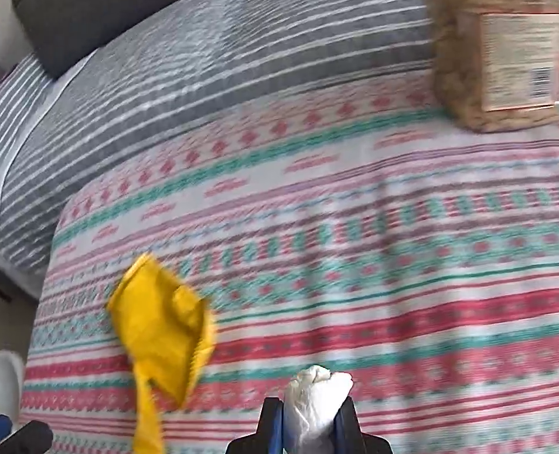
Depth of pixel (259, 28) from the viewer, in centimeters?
The depth is 37.3 cm.
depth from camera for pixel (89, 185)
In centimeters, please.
Estimated at 39.2 cm.
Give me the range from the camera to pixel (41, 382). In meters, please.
It's roughly 0.270 m from the lens.
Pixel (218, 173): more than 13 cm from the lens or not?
Yes.
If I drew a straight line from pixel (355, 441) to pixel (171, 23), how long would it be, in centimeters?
It comes to 66.9 cm.
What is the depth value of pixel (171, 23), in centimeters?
Looks like 55.0 cm.
